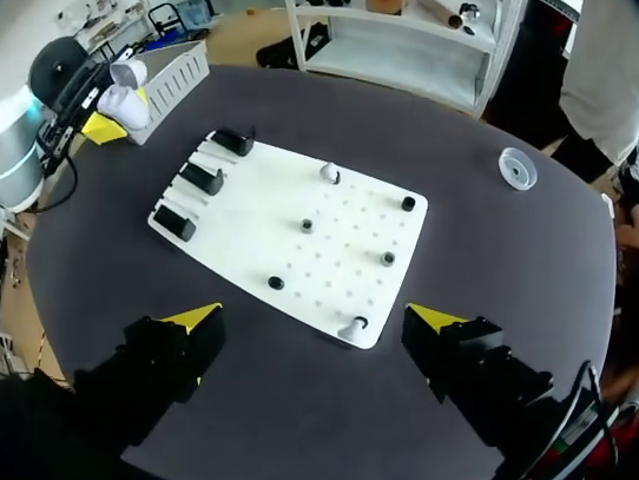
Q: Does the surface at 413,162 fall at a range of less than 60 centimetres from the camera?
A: Yes.
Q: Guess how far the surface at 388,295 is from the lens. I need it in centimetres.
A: It's roughly 21.2 centimetres from the lens.
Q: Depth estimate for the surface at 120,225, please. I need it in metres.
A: Roughly 0.279 metres.
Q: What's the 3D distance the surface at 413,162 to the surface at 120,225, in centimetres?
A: Roughly 40.6 centimetres.
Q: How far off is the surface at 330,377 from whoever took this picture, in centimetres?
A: About 19.5 centimetres.
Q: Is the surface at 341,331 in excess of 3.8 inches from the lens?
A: Yes.
